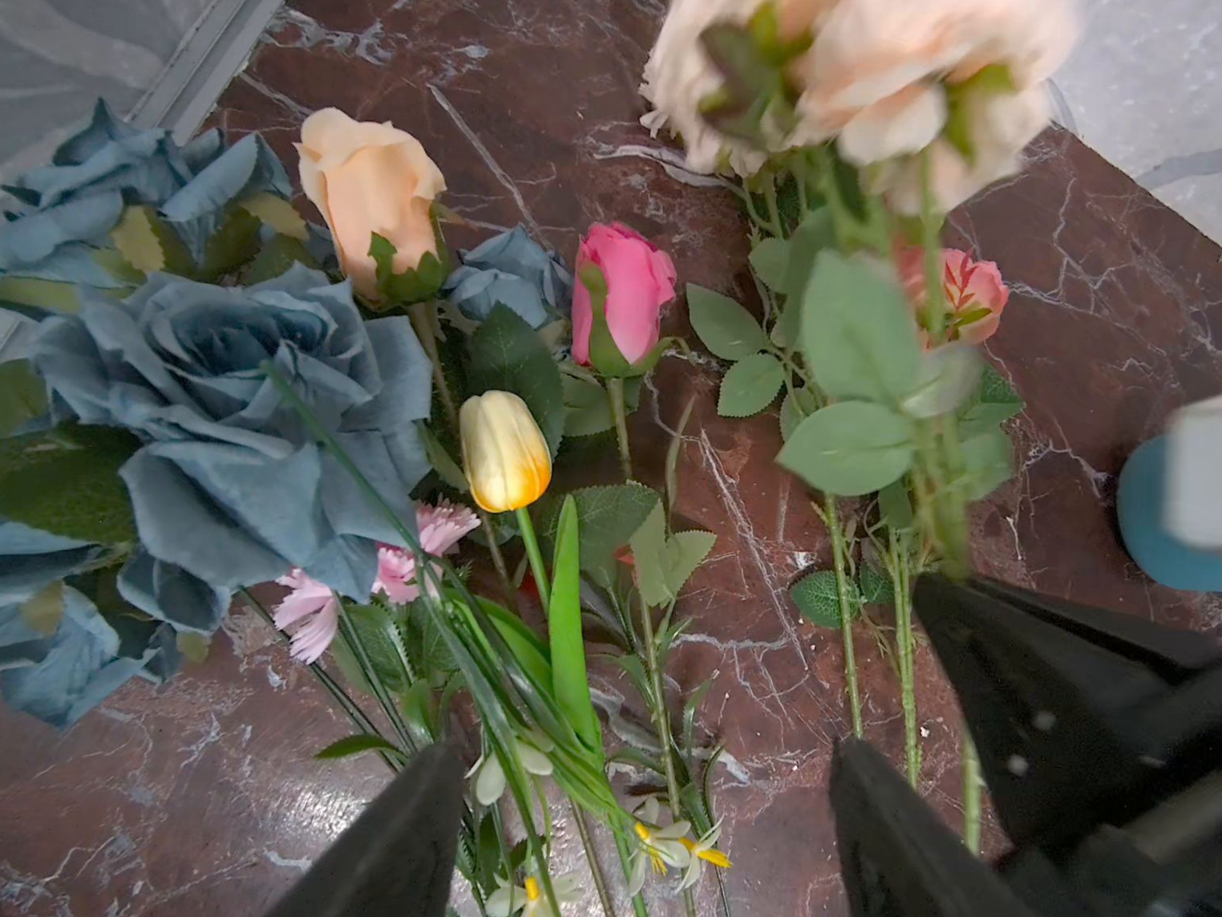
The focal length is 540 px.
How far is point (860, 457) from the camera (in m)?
0.188
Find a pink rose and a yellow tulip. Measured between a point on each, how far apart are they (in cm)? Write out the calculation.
Pink rose: pixel (637, 269), depth: about 21.8 cm
Yellow tulip: pixel (508, 465), depth: about 20.0 cm
Difference across the image: about 8.8 cm
Depth difference = 21.8 - 20.0 = 1.8 cm
Distance = sqrt(difference across the image^2 + depth difference^2) = sqrt(8.8^2 + 1.8^2) = 9.0 cm
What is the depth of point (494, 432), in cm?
20.0
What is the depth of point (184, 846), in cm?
23.2
